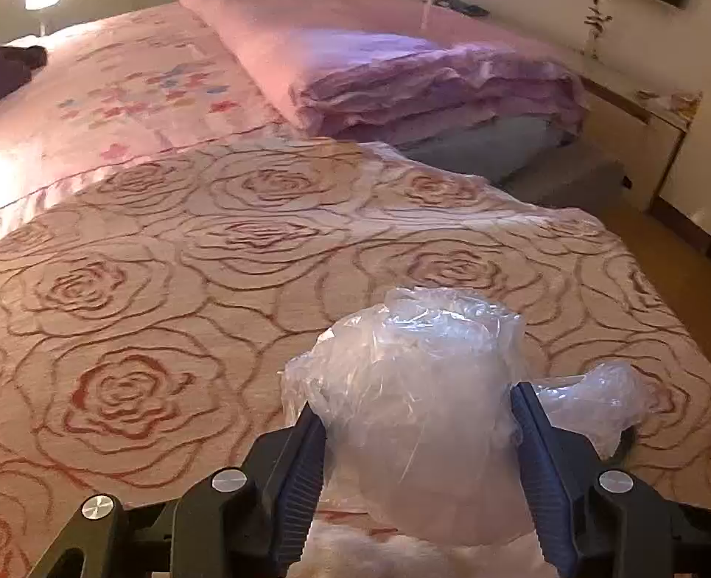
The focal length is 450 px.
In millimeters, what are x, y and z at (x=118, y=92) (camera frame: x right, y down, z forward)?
(-593, -466, 926)

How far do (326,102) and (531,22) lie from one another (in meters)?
2.02

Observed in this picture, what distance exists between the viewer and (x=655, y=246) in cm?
138.1

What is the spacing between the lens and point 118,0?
103.70 inches

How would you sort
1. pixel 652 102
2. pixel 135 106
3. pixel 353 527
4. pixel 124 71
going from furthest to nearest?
pixel 652 102 > pixel 124 71 > pixel 135 106 > pixel 353 527

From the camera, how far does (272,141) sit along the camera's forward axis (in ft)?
1.55

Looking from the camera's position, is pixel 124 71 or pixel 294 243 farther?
pixel 124 71

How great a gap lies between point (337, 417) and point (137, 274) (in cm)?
24.5

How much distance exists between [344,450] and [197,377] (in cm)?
16.4

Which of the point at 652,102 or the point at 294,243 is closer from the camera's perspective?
the point at 294,243

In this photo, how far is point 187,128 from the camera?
0.78m

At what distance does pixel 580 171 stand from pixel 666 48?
3.715ft

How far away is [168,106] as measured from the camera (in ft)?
2.80

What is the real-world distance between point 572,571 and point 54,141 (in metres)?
1.02

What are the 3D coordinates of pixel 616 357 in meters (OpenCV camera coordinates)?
(0.176, 0.048, 0.271)

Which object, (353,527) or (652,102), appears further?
(652,102)

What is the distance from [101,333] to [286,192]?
0.22 m

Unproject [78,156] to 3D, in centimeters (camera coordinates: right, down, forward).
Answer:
(-52.0, -23.7, 70.3)

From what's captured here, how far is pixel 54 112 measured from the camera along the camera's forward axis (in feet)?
2.84

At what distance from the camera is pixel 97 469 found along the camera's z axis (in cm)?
19.5

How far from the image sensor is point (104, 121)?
2.651 feet

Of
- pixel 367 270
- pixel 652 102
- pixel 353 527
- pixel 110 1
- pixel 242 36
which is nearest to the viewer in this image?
pixel 353 527

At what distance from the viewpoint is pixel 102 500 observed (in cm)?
6.9
